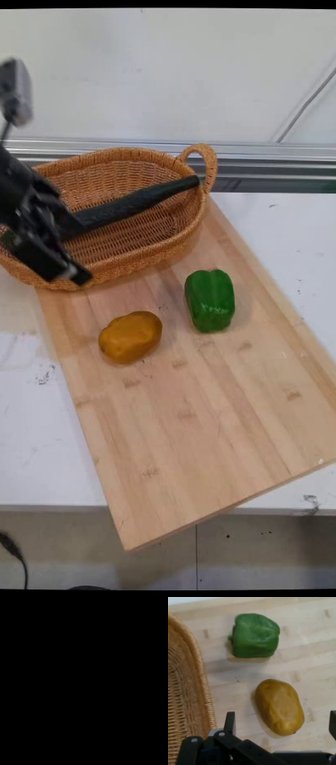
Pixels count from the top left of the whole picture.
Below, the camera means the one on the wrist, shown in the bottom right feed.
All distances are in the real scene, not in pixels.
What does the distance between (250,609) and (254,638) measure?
12.9cm

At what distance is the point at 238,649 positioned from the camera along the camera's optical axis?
1.176 feet

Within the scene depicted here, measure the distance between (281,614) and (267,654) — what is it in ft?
0.403

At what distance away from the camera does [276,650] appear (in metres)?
0.416

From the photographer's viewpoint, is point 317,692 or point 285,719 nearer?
point 285,719

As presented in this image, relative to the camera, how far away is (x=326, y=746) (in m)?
0.360

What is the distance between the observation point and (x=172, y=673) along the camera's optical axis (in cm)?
37.1

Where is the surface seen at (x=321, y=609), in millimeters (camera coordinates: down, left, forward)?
(-152, -147, 462)

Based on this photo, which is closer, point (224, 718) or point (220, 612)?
point (224, 718)

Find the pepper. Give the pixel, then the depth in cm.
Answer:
(254,635), 34.7 cm

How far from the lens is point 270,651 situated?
36.5 cm

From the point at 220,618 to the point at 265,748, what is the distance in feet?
0.880

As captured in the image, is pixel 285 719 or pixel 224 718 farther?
pixel 224 718

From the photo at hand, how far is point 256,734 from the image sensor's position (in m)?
0.356

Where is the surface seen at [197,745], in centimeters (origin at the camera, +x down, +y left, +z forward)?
(3.5, 3.0, 11.4)

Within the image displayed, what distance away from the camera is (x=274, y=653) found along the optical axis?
41.3cm

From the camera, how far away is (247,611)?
0.445 metres

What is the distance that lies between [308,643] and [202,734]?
0.867 ft

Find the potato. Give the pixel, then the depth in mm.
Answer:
[279,706], 323 mm
